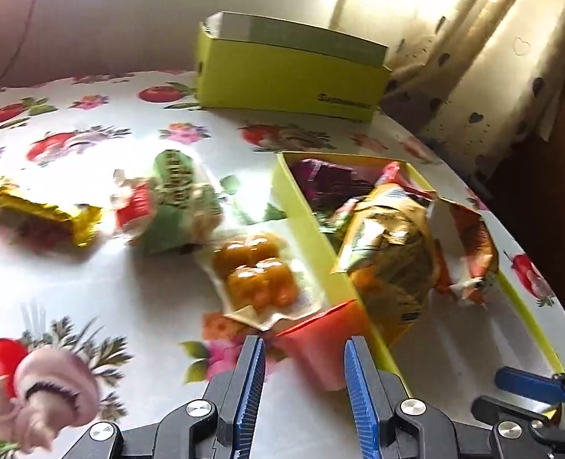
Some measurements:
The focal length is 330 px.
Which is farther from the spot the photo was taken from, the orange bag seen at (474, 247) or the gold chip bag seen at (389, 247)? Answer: the orange bag
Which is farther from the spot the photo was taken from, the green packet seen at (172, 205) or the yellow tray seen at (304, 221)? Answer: the yellow tray
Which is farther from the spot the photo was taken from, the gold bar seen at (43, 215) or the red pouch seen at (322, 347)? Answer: the gold bar
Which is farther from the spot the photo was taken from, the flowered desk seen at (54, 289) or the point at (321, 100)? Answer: the point at (321, 100)
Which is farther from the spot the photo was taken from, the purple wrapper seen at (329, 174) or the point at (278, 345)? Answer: the purple wrapper seen at (329, 174)
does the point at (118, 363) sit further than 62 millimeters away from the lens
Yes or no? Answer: yes
